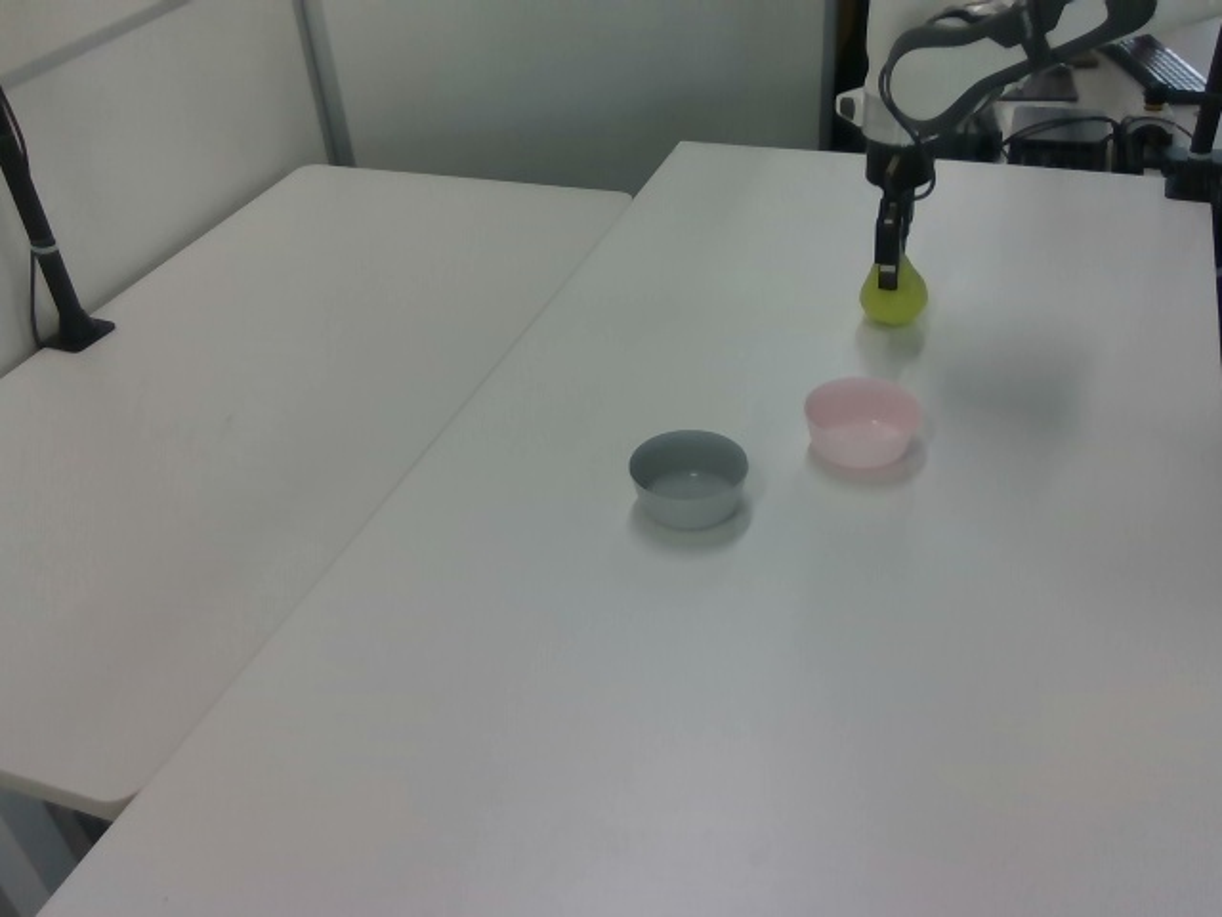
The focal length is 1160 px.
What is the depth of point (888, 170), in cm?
127.4
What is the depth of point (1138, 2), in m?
0.964
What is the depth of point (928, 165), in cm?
127.8
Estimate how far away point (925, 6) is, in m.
1.160
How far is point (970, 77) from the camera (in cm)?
106.6
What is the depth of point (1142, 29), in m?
0.985
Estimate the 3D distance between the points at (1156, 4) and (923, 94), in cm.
20.7
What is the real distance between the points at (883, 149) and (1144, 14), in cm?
33.6
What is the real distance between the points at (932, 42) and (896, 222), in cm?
23.6
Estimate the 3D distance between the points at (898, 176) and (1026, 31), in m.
0.266
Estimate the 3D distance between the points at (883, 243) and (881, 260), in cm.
2.6
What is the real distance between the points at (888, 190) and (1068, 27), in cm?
30.8
